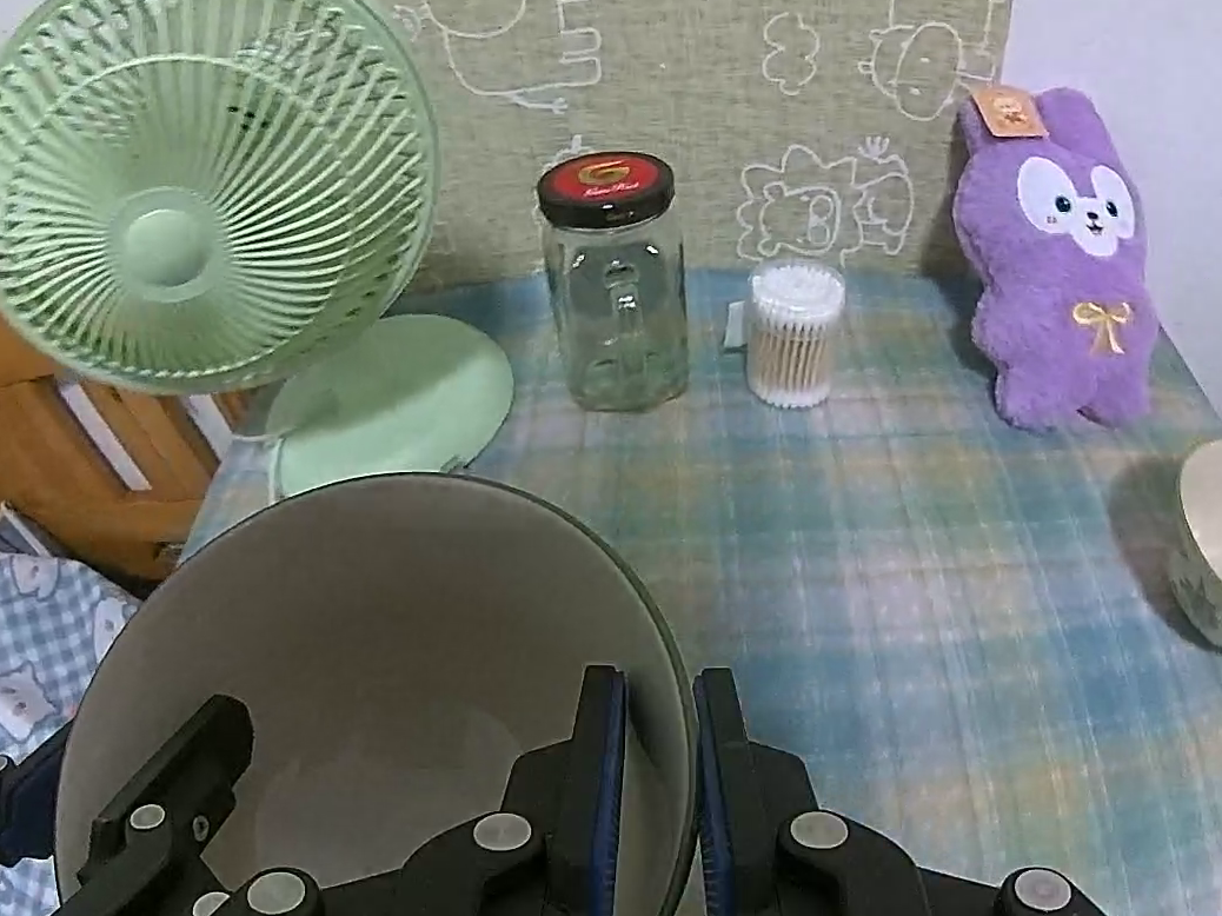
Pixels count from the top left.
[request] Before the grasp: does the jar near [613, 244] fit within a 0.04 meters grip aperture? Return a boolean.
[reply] False
